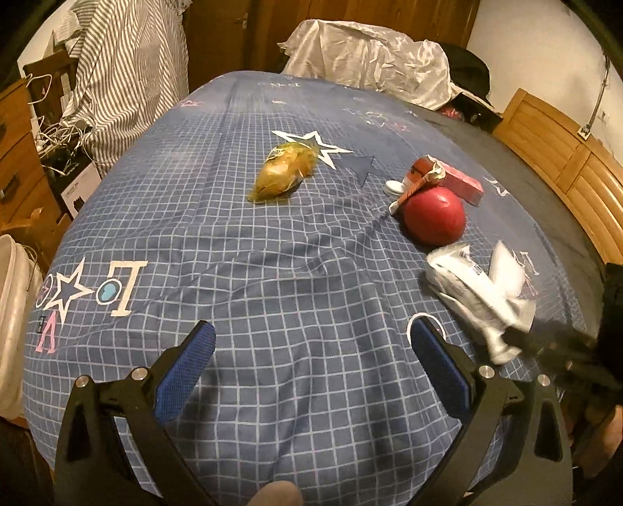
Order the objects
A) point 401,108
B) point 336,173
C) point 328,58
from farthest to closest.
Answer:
point 328,58, point 401,108, point 336,173

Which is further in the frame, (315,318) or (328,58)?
(328,58)

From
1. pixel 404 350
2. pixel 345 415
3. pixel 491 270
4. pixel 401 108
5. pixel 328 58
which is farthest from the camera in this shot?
pixel 328 58

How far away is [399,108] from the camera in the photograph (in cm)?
79.6

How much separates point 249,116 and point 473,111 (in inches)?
61.09

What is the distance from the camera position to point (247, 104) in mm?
478

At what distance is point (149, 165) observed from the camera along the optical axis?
0.261 meters

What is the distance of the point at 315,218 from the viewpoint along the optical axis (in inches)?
9.58

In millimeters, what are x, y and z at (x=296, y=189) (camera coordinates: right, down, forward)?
(-21, -82, 272)

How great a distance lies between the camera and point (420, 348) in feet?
0.322

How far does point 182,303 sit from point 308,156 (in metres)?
0.223

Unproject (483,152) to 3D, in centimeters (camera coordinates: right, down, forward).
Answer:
(68.3, -43.5, 72.5)

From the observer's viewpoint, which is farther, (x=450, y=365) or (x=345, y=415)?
(x=345, y=415)

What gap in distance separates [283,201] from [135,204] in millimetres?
173

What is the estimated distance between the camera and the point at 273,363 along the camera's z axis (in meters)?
0.141

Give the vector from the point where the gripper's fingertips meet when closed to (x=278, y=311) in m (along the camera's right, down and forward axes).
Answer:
(-0.026, 0.002, 0.037)

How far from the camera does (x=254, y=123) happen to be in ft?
1.292

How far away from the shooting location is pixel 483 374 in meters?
0.062

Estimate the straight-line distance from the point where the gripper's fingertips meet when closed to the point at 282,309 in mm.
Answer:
45

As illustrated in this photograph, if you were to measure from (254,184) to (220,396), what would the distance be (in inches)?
8.98

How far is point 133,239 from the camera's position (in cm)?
17.8

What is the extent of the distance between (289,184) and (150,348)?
203mm

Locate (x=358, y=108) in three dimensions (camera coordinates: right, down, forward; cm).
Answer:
(13.4, -46.4, 62.2)

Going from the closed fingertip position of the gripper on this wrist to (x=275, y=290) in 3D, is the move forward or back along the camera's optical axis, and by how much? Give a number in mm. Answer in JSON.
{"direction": "forward", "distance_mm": 48}

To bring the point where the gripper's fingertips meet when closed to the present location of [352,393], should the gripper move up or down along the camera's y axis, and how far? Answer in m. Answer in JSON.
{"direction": "down", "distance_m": 0.051}

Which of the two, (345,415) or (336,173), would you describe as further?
(336,173)

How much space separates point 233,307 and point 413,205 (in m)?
0.211
